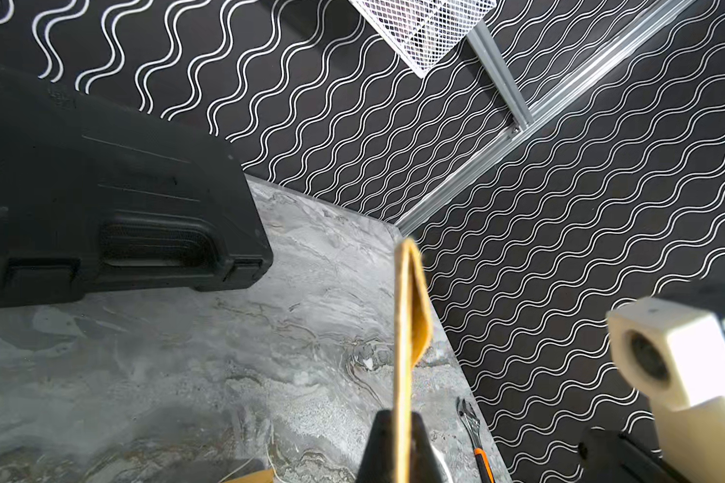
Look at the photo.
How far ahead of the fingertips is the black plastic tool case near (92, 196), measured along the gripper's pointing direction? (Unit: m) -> 0.187
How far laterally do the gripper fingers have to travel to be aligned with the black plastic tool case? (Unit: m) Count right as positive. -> -0.246
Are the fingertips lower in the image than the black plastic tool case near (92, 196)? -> yes
